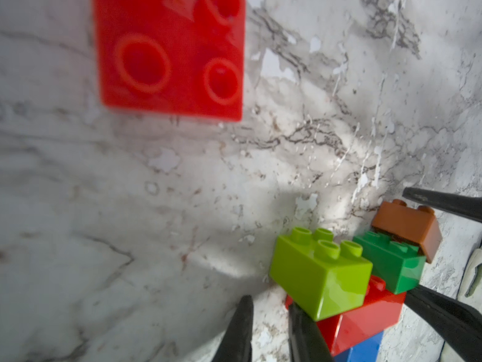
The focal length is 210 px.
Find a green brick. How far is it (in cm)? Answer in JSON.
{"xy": [321, 271], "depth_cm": 7.6}
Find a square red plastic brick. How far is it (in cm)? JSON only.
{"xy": [346, 329], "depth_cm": 9.0}
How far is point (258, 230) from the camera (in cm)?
9.4
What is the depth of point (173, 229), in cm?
7.4
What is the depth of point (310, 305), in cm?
7.8
